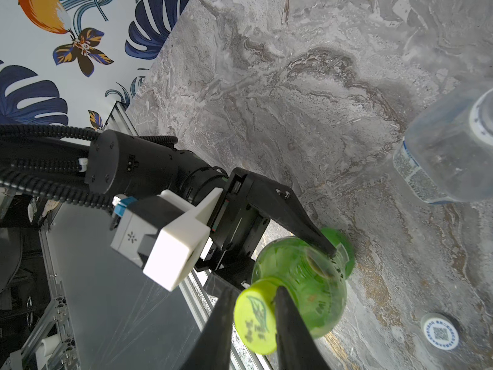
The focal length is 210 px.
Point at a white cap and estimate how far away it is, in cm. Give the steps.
Position in the image: (440, 332)
Edge pixels: (429, 341), (450, 321)
Size in pixels = √((450 - 429)² + (341 - 321)²) = 29 px
Actual size ≈ 3.0 cm
Distance = focal length × actual size / size in pixels = 210 × 3.0 / 29 = 21.7 cm
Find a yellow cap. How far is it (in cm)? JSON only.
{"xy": [255, 320], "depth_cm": 10.1}
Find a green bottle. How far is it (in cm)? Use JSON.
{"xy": [292, 265], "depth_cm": 13.3}
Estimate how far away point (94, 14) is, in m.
0.48
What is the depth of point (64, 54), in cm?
49.0
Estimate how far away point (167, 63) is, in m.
0.54
